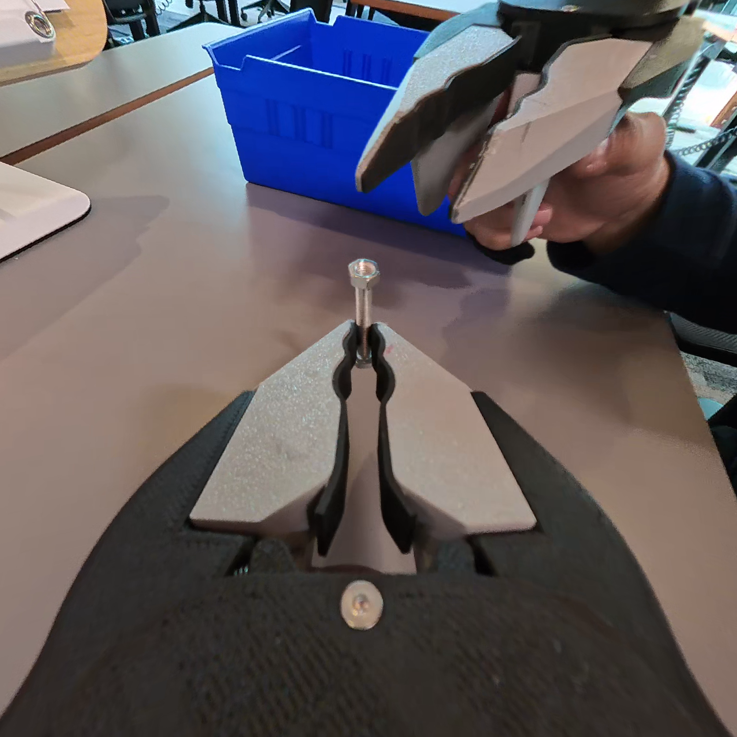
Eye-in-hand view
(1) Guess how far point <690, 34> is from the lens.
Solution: 12.2 cm
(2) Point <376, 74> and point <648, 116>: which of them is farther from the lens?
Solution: Point <376, 74>
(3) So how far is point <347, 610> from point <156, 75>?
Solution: 68.9 cm
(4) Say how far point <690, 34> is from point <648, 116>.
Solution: 3.8 cm
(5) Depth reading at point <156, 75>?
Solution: 48.2 cm
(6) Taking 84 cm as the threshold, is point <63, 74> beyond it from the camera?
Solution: No
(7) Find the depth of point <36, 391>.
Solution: 18.8 cm
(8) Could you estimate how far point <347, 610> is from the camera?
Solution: 5.2 cm
